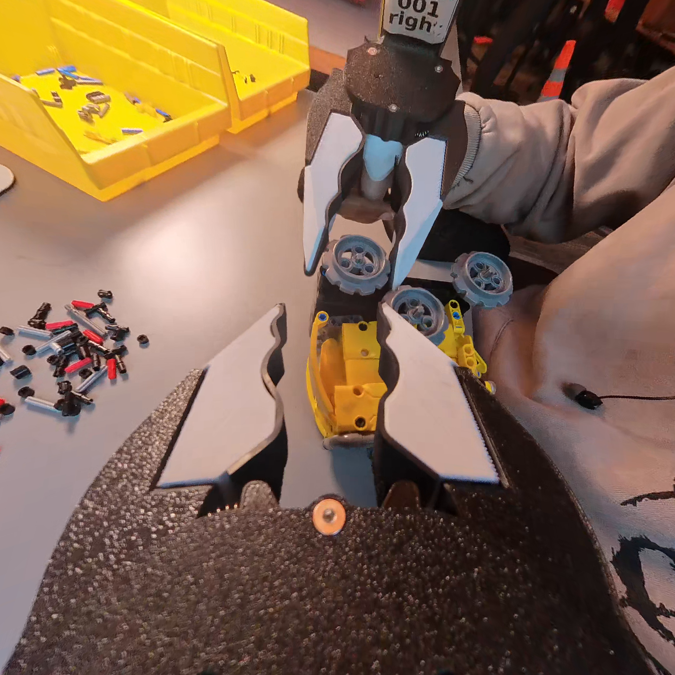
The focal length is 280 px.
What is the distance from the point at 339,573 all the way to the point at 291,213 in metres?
0.375

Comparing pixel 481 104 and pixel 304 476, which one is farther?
pixel 481 104

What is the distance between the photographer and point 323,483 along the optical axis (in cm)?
21.1

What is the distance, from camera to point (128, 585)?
1.72 inches

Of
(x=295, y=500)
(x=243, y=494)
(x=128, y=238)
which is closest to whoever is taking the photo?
(x=243, y=494)

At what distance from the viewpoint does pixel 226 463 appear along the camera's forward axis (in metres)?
0.065

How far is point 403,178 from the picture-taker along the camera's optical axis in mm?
181

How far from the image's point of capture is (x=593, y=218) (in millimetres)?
311

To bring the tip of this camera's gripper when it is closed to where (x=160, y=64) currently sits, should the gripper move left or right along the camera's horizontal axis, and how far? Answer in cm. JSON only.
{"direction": "left", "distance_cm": 22.8}

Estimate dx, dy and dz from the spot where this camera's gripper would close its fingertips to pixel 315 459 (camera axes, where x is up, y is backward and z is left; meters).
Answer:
(-0.108, -0.065, 0.017)

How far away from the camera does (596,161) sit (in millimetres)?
284

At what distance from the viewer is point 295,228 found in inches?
13.69

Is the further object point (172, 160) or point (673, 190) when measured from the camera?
point (172, 160)

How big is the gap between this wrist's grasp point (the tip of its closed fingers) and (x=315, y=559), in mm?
118

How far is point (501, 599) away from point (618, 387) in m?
0.216

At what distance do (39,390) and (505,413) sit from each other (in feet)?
0.951

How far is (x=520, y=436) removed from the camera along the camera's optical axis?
7.2 cm

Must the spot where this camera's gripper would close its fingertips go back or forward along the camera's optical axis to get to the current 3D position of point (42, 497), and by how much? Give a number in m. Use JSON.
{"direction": "forward", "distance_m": 0.022}

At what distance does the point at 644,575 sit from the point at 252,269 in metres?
0.365

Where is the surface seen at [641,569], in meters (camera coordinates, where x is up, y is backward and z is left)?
(-0.133, -0.163, -0.175)

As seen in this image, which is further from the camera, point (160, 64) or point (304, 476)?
point (160, 64)

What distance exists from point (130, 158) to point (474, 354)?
14.55 inches

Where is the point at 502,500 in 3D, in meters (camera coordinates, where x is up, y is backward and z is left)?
(-0.034, -0.059, -0.034)

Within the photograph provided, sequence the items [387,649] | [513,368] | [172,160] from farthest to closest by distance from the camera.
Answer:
[172,160] → [513,368] → [387,649]

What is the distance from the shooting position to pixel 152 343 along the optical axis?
23.9 cm

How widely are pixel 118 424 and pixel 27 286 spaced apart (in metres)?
0.155

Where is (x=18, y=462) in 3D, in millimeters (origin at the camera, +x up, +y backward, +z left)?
(-80, -181, 204)
